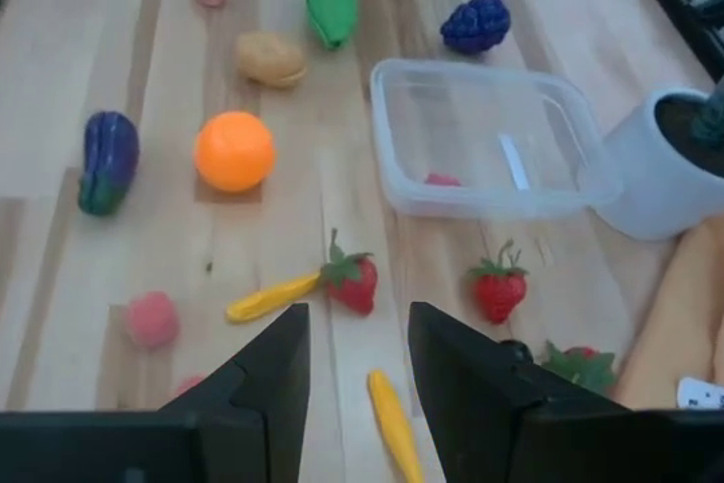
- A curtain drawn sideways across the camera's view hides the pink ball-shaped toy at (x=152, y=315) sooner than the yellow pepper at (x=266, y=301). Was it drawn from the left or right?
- left
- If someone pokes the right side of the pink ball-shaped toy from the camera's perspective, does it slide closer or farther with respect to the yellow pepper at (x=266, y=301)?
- farther
